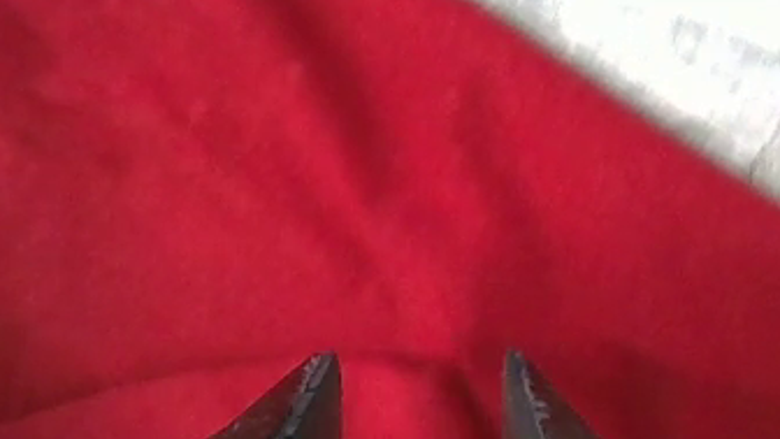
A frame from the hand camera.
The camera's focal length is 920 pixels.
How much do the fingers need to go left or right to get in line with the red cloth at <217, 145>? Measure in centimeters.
Left 4.4cm.
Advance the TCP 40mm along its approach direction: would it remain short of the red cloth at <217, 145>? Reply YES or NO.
YES.
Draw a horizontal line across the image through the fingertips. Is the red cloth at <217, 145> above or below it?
Above.
